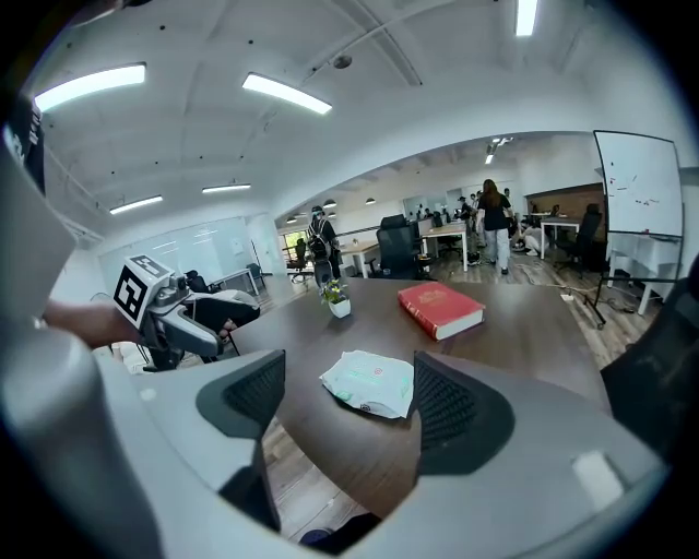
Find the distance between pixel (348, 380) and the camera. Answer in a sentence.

The camera is 0.32 meters from pixel (348, 380).

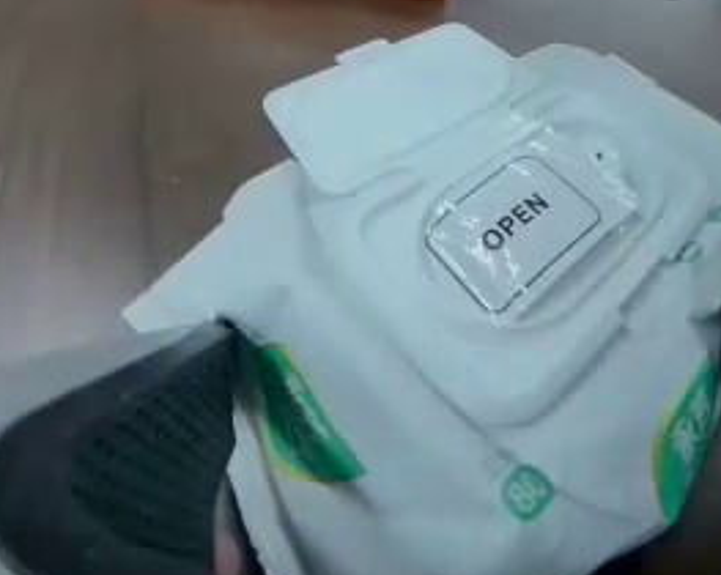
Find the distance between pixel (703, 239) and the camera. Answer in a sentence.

The camera is 0.09 meters from pixel (703, 239).

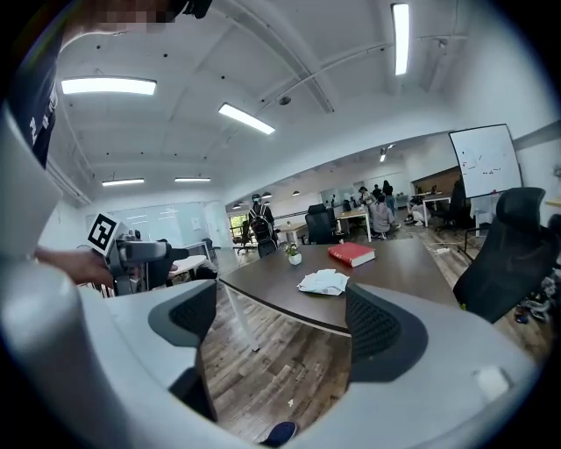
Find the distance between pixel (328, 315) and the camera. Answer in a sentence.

The camera is 0.37 meters from pixel (328, 315).

